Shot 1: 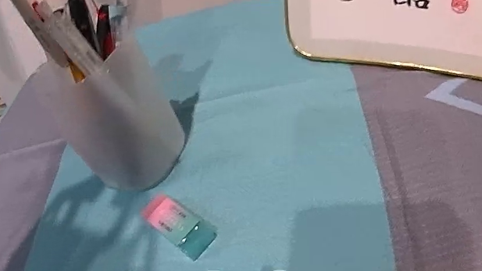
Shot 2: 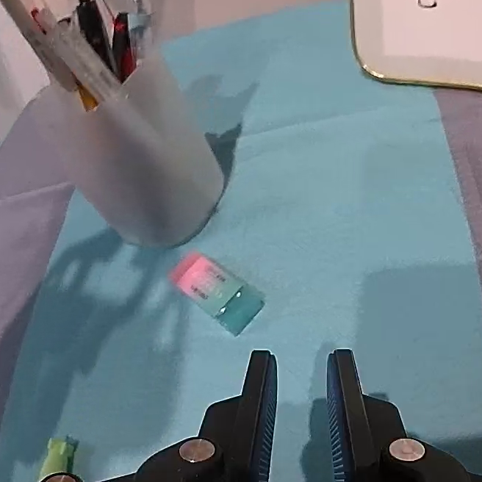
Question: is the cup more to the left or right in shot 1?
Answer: left

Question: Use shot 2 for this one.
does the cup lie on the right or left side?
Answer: left

